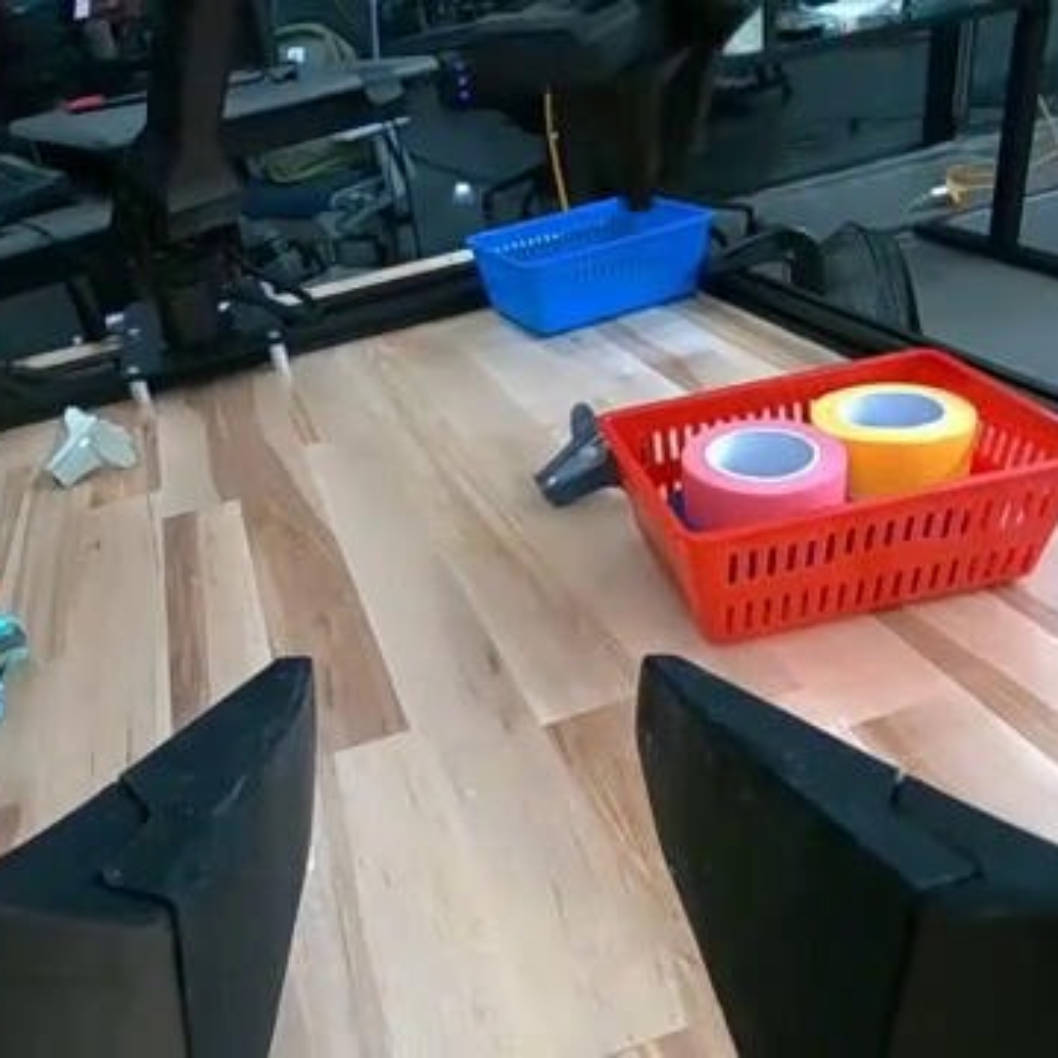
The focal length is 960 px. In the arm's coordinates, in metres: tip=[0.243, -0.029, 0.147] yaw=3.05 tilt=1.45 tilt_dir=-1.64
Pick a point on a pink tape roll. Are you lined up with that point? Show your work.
Pink tape roll: pixel (762, 465)
Where the gripper would land, going straight down: below the image
Gap right in the image ≈ 0.112 m
Gap up in the image ≈ 0.252 m
Image right, in the arm's axes = (cos(yaw), sin(yaw)) = (cos(3.05), sin(3.05)) = (-0.996, 0.091)
Image up, in the arm's axes = (-sin(yaw), cos(yaw)) = (-0.091, -0.996)
Move = gap right × image right + gap up × image up = 0.112 × (-0.996, 0.091) + 0.252 × (-0.091, -0.996) = (-0.134, -0.241) m
Target = tip + move = (0.243, -0.029) + (-0.134, -0.241) = (0.109, -0.270) m
Distance to move = √((-0.134)² + (-0.241)²) = 0.276 m
Lined up (within 0.02 m)? 0.276 ≥ 0.02, so no
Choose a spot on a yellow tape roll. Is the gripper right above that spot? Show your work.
Yellow tape roll: pixel (897, 427)
Where the gripper would land, going straight down: below the image
Gap right in the image ≈ 0.164 m
Gap up in the image ≈ 0.252 m
Image right, in the arm's axes = (cos(yaw), sin(yaw)) = (cos(3.05), sin(3.05)) = (-0.996, 0.091)
Image up, in the arm's axes = (-sin(yaw), cos(yaw)) = (-0.091, -0.996)
Move = gap right × image right + gap up × image up = 0.164 × (-0.996, 0.091) + 0.252 × (-0.091, -0.996) = (-0.186, -0.236) m
Target = tip + move = (0.243, -0.029) + (-0.186, -0.236) = (0.057, -0.265) m
Distance to move = √((-0.186)² + (-0.236)²) = 0.300 m
Lined up (within 0.02 m)? 0.300 ≥ 0.02, so no
